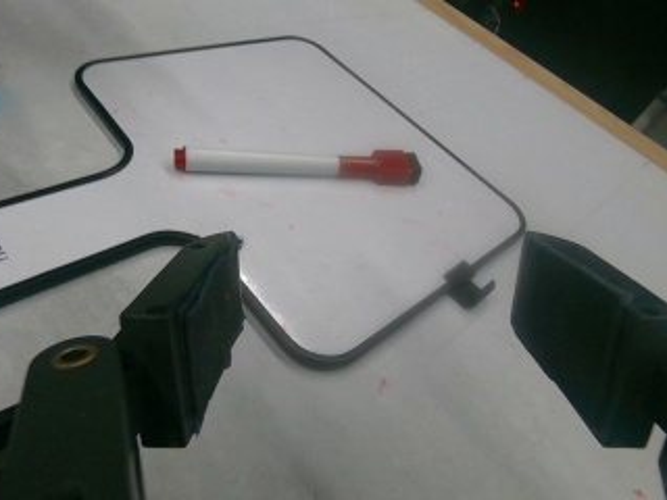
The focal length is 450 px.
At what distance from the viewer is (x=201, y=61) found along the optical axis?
0.263m

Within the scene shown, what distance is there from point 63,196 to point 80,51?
0.116 metres

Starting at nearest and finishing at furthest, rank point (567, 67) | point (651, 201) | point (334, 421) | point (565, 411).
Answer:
1. point (334, 421)
2. point (565, 411)
3. point (651, 201)
4. point (567, 67)

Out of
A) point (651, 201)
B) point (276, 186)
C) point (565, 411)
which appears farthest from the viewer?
point (651, 201)

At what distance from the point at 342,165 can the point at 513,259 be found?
98 mm

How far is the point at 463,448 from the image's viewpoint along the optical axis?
15.5 cm

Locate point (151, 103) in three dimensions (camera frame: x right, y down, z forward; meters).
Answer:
(-0.090, -0.073, 0.226)

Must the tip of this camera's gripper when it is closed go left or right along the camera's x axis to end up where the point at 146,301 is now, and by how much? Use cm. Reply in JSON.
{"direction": "left", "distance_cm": 4.0}

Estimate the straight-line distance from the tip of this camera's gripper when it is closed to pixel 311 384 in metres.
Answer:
0.062

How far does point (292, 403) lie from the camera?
151 millimetres

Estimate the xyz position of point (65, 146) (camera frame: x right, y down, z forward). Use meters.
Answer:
(-0.116, -0.045, 0.198)

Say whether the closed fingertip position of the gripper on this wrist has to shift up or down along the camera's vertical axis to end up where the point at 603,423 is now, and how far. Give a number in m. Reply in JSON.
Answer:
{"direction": "down", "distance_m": 0.023}

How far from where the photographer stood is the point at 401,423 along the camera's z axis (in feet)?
0.510

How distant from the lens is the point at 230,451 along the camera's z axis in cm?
13.6

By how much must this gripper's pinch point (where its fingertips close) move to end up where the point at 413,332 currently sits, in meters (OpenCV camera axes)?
(0.021, 0.027, 0.069)

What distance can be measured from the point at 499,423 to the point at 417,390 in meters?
0.033

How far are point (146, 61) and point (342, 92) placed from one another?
11.3 cm

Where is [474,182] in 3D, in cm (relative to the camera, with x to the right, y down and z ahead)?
(7.9, -3.8, 25.4)

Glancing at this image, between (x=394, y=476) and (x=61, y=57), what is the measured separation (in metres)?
0.254

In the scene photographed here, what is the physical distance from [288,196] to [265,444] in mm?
108

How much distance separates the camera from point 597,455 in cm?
16.7

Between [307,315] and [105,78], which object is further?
[105,78]

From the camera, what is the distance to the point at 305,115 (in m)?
0.254

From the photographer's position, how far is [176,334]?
0.224ft

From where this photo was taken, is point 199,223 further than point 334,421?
Yes

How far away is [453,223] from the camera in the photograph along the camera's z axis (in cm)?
22.6

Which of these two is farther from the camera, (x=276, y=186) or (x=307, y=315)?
(x=276, y=186)
